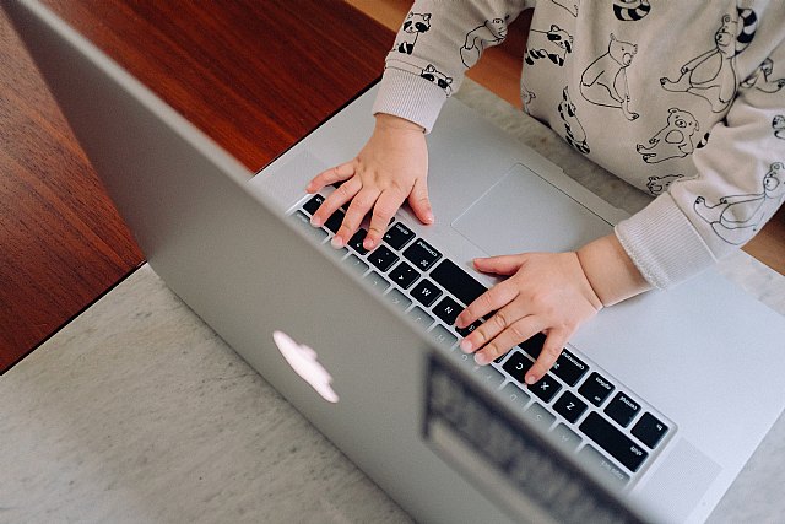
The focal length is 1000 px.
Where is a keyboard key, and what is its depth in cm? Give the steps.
Location: (613, 441)
Edge pixels: (585, 419), (642, 463)
Size in the image = sqrt((642 - 585)**2 + (463 - 419)**2) = 72 px
Actual size ~ 4.0 cm
Distance = focal length * actual size / size in the image = 1000 * 4.0 / 72 = 55.6 cm
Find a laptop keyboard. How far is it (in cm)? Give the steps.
Location: (552, 396)
Edge pixels: (306, 201), (651, 459)
Size in the image = sqrt((651 - 306)**2 + (459 - 201)**2) = 431 px
Actual size ~ 25.0 cm
Distance = focal length * actual size / size in the image = 1000 * 25.0 / 431 = 58.0 cm
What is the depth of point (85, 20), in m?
0.807
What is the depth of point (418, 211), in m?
0.636
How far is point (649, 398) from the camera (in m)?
0.577
